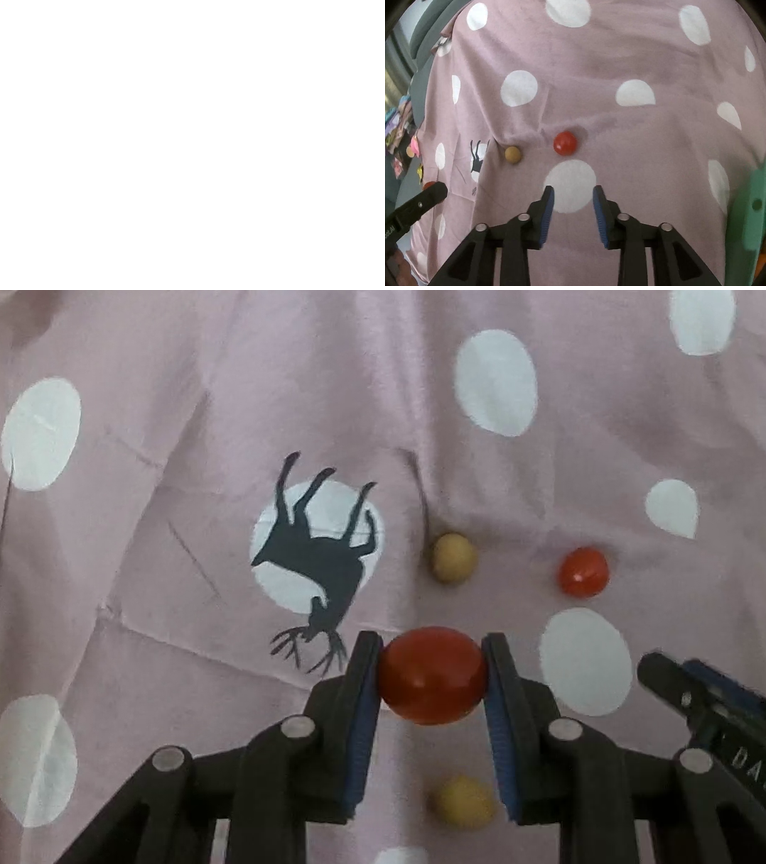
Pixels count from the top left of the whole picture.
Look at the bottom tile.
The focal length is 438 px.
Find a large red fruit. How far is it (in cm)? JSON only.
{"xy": [433, 676], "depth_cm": 10.1}
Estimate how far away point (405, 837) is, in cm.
13.2
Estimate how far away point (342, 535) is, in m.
0.217
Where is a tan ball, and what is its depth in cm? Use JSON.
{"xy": [454, 558], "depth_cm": 22.9}
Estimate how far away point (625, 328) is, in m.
0.243
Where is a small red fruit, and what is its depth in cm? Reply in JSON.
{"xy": [584, 571], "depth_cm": 25.0}
